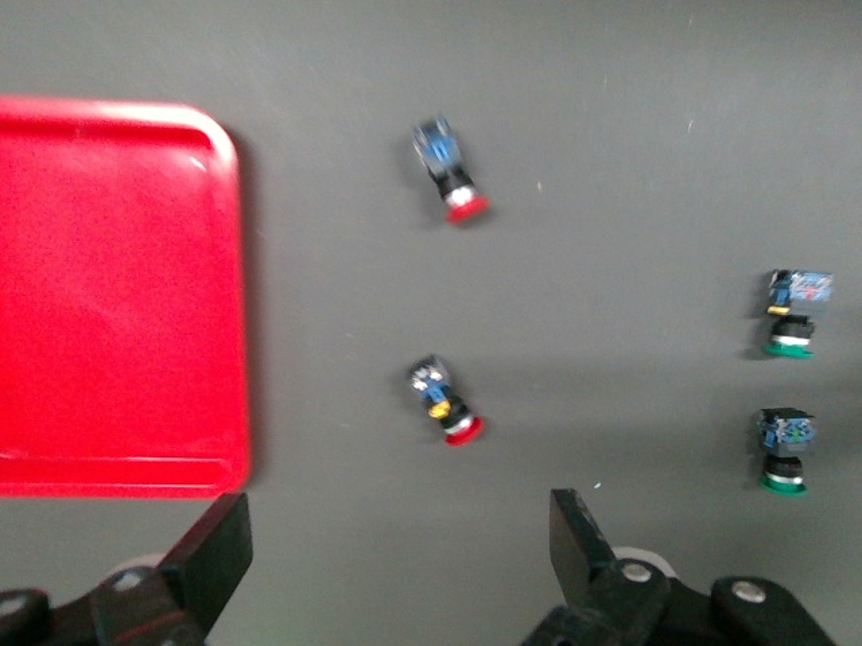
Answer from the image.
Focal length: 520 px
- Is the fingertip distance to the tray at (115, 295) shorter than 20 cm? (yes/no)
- no
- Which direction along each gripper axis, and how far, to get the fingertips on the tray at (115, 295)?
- 26.9 cm left / 6.6 cm up / 29.3 cm forward
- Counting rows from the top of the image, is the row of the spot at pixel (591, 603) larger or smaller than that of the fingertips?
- larger
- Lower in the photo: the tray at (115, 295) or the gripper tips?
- the gripper tips
